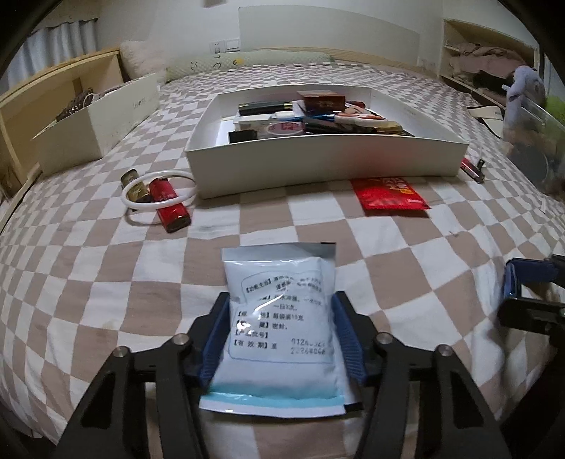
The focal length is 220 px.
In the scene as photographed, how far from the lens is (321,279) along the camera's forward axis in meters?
0.112

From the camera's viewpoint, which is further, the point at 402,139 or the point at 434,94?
the point at 434,94

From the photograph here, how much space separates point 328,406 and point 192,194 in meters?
0.181

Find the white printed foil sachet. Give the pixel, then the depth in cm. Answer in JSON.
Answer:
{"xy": [281, 317], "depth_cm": 9.2}

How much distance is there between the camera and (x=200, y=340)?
7.4 cm

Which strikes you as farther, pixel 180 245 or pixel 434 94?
pixel 434 94

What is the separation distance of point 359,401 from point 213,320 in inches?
2.88

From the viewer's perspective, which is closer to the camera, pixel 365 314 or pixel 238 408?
pixel 238 408

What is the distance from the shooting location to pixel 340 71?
696mm

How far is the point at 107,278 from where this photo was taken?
0.120 m

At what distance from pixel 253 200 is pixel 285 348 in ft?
0.411

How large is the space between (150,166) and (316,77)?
641mm

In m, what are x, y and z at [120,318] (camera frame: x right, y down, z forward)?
(-0.099, 0.047, 0.102)

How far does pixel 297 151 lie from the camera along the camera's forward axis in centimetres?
16.2

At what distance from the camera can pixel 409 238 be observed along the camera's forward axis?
0.139 m

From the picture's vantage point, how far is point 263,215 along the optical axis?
0.537 ft

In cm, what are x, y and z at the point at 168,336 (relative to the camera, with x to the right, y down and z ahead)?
(-6.1, 5.1, 9.8)

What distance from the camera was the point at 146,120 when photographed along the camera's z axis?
401mm
